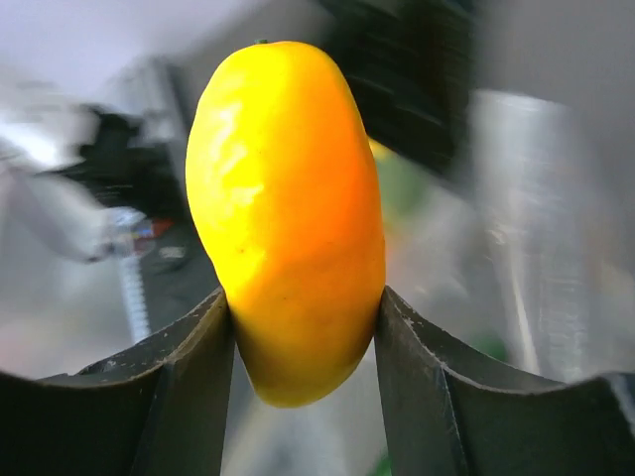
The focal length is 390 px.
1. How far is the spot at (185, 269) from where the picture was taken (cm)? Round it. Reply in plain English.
From the lens, the spot at (185, 269) is about 44 cm away.
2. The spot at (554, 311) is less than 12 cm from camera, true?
No.
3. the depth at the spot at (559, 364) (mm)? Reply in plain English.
The camera sees the spot at (559, 364) at a depth of 273 mm.
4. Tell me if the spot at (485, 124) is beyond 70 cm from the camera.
No.
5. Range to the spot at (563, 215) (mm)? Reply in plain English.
The camera sees the spot at (563, 215) at a depth of 301 mm.
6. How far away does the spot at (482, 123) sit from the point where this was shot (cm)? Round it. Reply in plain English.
Seen from the camera, the spot at (482, 123) lies at a depth of 35 cm.
